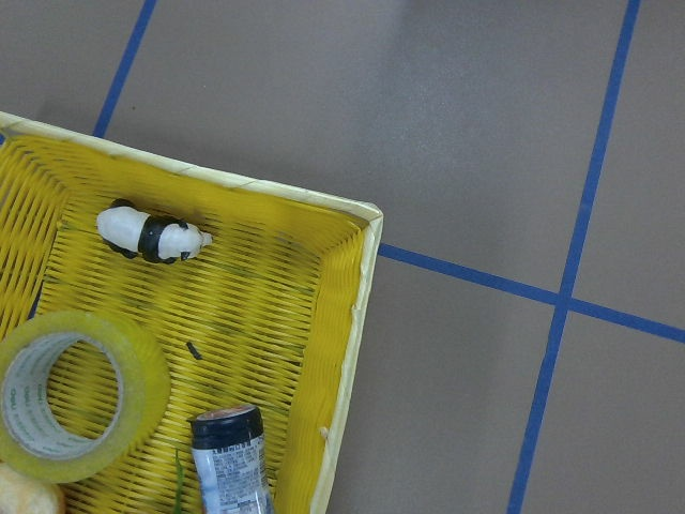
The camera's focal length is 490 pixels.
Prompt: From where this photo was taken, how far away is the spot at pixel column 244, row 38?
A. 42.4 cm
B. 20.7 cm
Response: A

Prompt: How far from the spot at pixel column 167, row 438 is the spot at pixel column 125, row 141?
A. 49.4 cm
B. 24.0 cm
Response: B

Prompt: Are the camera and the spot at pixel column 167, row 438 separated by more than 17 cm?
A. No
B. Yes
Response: B

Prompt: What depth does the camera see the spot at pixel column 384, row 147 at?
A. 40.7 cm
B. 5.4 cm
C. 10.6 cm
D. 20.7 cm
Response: A

